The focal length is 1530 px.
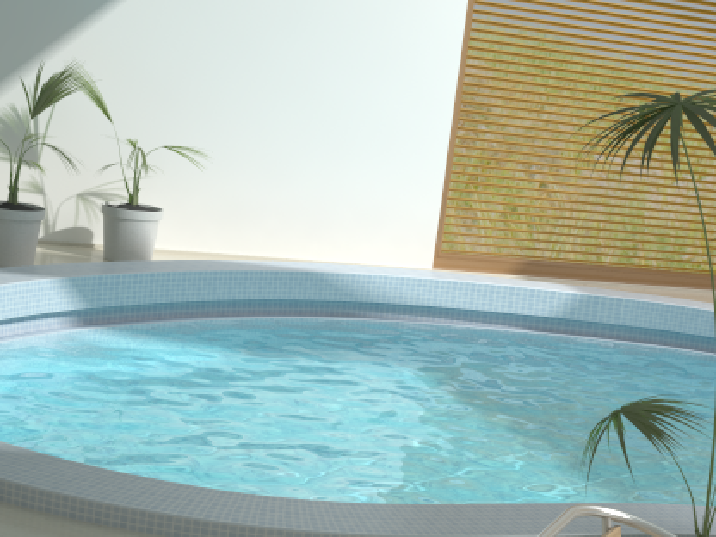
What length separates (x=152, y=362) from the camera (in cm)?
877

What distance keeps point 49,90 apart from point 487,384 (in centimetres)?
336

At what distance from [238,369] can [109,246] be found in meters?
2.01

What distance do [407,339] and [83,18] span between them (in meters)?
3.08

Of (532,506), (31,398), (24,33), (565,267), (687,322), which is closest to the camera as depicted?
(532,506)

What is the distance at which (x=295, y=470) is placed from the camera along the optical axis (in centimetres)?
693

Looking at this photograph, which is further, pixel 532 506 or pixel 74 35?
pixel 74 35

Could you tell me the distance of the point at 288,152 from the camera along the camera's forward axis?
11.3m

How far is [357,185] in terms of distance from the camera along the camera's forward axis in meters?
11.5

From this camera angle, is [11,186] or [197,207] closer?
[11,186]

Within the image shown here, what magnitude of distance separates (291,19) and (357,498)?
532cm

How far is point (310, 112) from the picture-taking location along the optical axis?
1131 cm

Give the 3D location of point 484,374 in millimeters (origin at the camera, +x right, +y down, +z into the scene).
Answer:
(796, 666, 9561)

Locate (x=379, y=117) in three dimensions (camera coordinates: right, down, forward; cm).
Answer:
(17, -111, 1149)

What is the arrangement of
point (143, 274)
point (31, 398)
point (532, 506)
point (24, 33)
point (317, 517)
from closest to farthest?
point (317, 517) → point (532, 506) → point (31, 398) → point (143, 274) → point (24, 33)

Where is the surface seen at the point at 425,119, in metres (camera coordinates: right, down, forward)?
(0.52, -1.11, 11.62)

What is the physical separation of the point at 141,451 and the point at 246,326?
325 centimetres

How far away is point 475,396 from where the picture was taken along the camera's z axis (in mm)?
8903

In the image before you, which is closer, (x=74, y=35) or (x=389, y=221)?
(x=74, y=35)

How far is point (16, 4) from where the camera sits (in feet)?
34.5

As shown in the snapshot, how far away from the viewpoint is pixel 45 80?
10.7m

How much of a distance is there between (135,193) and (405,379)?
8.28 feet

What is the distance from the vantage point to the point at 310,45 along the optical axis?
1122cm
